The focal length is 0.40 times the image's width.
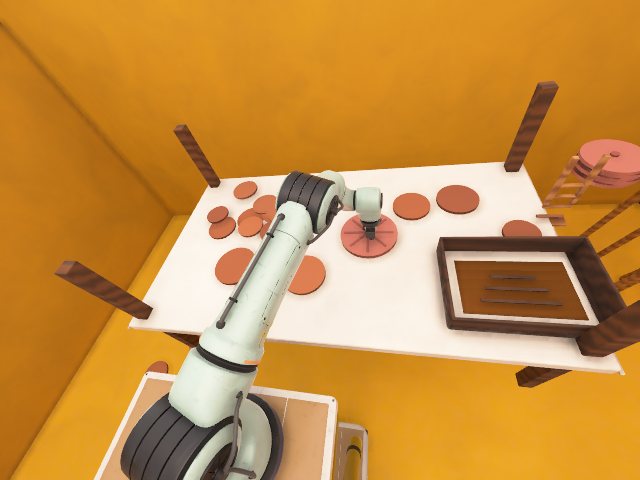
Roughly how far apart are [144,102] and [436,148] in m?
1.821

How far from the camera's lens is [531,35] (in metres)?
1.156

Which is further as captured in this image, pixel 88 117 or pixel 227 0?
pixel 88 117

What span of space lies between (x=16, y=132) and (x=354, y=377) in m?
2.270

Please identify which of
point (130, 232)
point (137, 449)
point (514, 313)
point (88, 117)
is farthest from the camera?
point (130, 232)

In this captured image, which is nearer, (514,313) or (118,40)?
(514,313)

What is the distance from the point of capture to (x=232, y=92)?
5.049 feet

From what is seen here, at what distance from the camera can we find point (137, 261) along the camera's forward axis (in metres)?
2.194

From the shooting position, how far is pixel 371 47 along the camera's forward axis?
127.2 cm

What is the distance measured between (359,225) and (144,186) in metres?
2.075

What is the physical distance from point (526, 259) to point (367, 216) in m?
0.513

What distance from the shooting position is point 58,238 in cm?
166.2

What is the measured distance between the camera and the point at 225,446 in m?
0.350

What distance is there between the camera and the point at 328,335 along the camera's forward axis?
31.99 inches

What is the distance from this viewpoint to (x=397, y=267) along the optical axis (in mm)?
909

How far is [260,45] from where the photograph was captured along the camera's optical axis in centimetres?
133.1

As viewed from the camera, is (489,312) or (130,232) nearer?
(489,312)

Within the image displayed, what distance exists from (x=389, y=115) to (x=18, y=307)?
2314 millimetres

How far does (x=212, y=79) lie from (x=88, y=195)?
1.190 metres

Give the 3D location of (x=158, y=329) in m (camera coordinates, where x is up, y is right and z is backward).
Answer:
(-0.315, -0.568, -0.947)

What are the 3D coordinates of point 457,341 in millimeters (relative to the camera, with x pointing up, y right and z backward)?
(-278, 376, -737)

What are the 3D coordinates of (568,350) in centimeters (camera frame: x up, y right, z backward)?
(-27.8, 62.5, -67.7)

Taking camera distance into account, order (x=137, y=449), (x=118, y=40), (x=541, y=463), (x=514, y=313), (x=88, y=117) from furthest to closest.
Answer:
(x=88, y=117)
(x=118, y=40)
(x=541, y=463)
(x=514, y=313)
(x=137, y=449)
